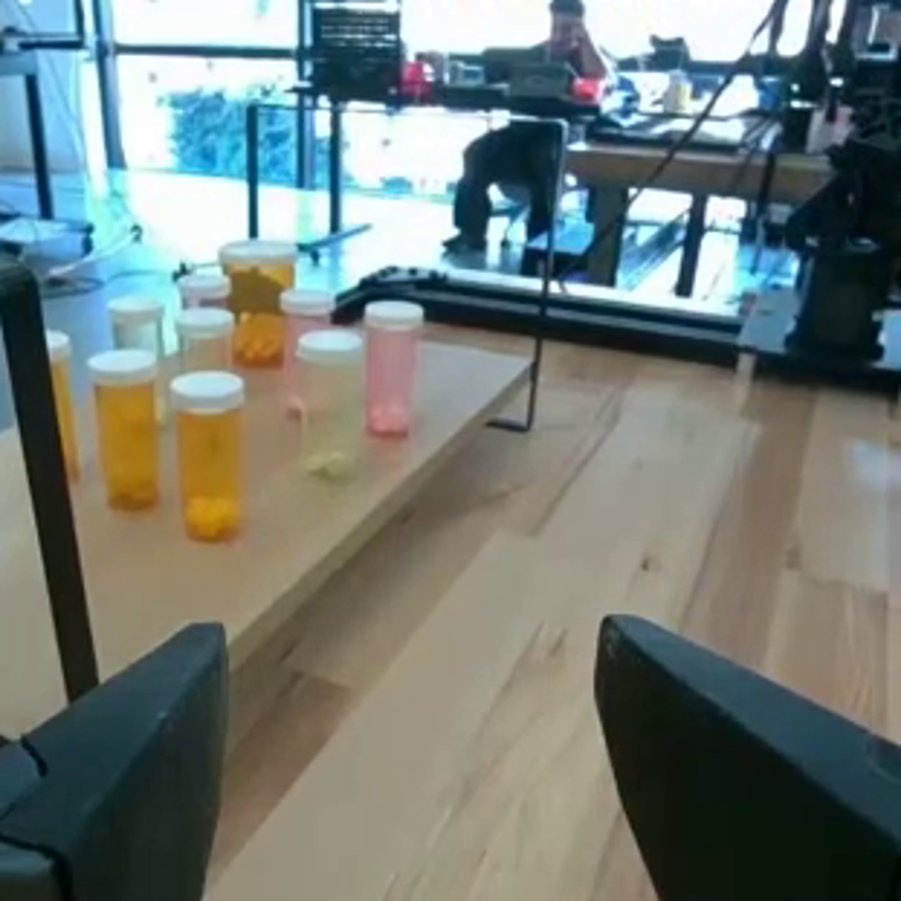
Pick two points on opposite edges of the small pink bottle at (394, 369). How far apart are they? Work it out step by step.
True size ≈ 6.4 cm
Endpoints: (394, 302), (394, 436)
Size in the image = 436 − 302 = 134 px
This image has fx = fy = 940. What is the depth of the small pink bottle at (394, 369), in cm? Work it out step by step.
Depth = focal length × true size ÷ size in the image = 940 × 6.4 ÷ 134 = 44.9 cm
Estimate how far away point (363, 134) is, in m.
3.597
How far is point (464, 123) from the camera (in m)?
3.437
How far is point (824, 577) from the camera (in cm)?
43.1
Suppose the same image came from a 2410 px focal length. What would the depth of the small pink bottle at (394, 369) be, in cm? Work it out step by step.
Depth = focal length × true size ÷ size in the image = 2410 × 6.4 ÷ 134 = 115.1 cm
